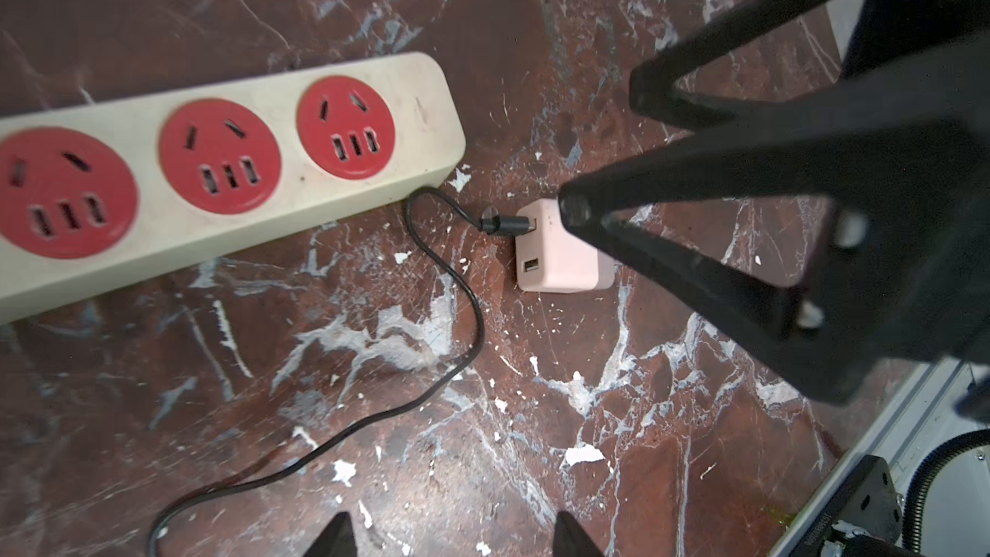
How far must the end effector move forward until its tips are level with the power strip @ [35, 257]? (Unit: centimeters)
Approximately 4.3 cm.
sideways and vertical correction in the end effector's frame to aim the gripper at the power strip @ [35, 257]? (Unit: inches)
4.8 in to the left, 2.1 in up.
